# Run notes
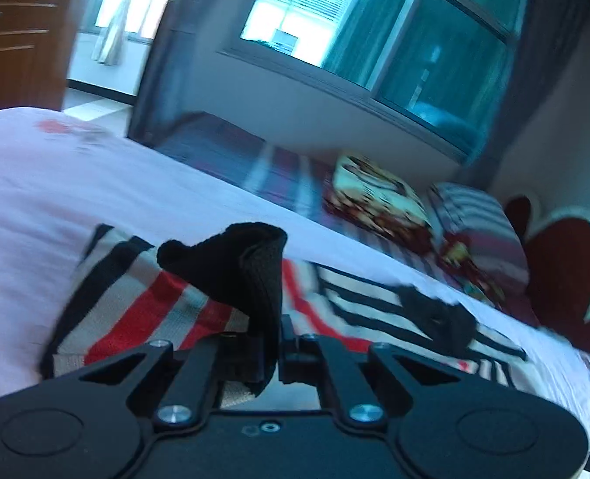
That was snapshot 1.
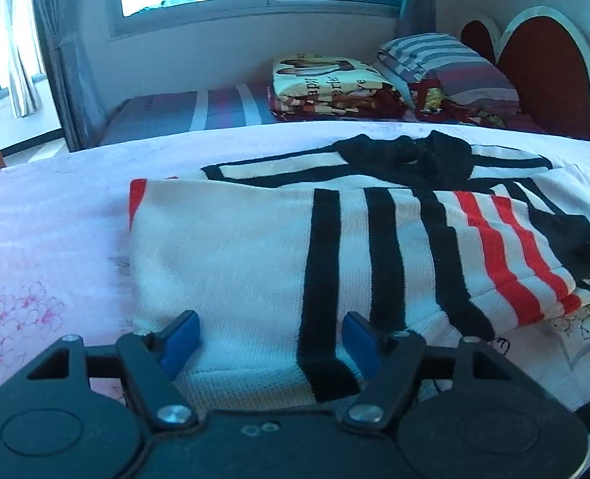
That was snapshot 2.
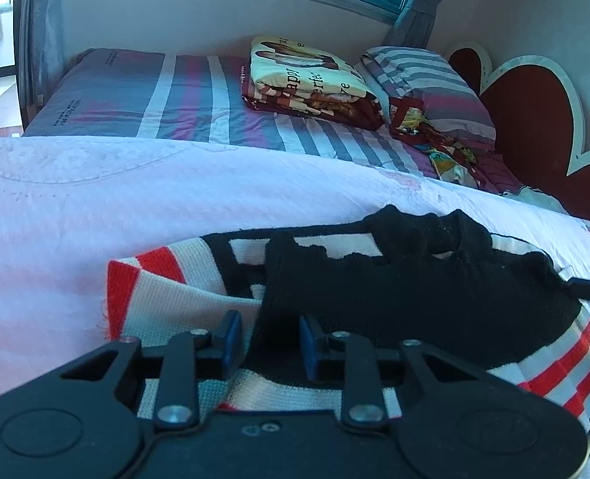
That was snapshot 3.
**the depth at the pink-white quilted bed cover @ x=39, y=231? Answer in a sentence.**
The camera is separated from the pink-white quilted bed cover @ x=39, y=231 by 6.3 inches.

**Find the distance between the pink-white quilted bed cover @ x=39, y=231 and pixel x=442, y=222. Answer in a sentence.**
A string stretched from the pink-white quilted bed cover @ x=39, y=231 to pixel x=442, y=222 would measure 12.9 inches.

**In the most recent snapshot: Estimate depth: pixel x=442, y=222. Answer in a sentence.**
In camera coordinates, pixel x=442, y=222 has a depth of 11.2 inches.

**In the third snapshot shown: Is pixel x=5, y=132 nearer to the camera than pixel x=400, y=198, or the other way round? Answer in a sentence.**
The nearer to the camera, of pixel x=400, y=198 and pixel x=5, y=132, is pixel x=400, y=198.

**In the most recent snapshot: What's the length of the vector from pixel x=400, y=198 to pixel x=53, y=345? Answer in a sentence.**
The direct distance between pixel x=400, y=198 and pixel x=53, y=345 works out to 11.7 inches.

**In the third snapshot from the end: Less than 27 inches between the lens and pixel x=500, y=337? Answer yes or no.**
Yes.

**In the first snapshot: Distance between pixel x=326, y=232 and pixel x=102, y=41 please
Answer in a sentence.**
From pixel x=326, y=232 to pixel x=102, y=41 it is 132.5 inches.

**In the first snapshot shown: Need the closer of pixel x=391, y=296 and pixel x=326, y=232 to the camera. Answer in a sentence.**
Of the two, pixel x=391, y=296 and pixel x=326, y=232, the one nearest the camera is pixel x=391, y=296.

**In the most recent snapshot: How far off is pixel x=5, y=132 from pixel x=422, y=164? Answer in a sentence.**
The vector from pixel x=422, y=164 to pixel x=5, y=132 has a length of 83.1 inches.

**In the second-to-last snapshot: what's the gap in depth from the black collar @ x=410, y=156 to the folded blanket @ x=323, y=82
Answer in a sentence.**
Along the depth axis, the folded blanket @ x=323, y=82 lies beyond the black collar @ x=410, y=156 by 30.7 inches.

